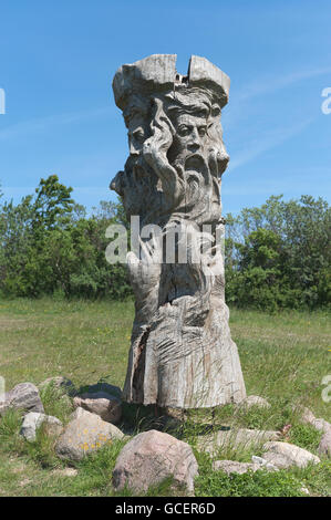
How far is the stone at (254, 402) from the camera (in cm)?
485.9
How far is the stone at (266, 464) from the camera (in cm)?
365.7
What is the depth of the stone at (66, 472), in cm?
364.6
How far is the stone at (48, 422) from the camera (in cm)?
410.2
